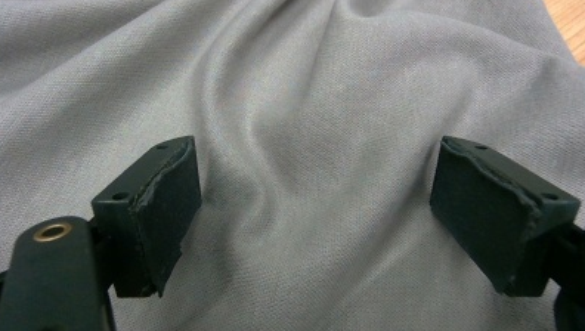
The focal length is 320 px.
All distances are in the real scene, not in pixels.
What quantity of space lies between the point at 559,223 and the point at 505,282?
0.018 m

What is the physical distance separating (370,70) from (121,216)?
9.8 cm

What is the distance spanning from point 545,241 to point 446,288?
37mm

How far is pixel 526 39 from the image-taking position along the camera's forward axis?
0.132 m

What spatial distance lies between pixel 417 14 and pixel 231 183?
107 millimetres

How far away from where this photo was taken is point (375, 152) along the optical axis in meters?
0.110

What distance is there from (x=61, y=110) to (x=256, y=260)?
87 millimetres

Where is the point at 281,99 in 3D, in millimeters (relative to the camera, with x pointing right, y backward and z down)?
(-4, -124, -26)

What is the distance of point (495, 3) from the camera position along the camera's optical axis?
136 millimetres

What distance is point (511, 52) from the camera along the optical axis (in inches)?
5.06

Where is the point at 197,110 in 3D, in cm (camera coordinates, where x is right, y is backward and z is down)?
(-3.6, -12.1, -2.1)

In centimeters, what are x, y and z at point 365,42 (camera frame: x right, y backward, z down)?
(2.9, -12.7, -4.9)

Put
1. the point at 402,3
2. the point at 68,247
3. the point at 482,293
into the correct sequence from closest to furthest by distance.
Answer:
the point at 68,247, the point at 482,293, the point at 402,3

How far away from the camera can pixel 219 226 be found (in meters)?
0.104

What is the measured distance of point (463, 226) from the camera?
9.0 cm

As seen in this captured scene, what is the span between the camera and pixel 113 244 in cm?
7.0

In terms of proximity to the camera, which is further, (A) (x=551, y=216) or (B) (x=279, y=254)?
(B) (x=279, y=254)

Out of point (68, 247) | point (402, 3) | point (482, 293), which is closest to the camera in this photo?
point (68, 247)

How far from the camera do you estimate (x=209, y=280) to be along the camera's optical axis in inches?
3.92

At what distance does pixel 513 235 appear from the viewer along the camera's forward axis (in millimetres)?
73

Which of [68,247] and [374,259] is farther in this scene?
[374,259]

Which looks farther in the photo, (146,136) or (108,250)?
(146,136)
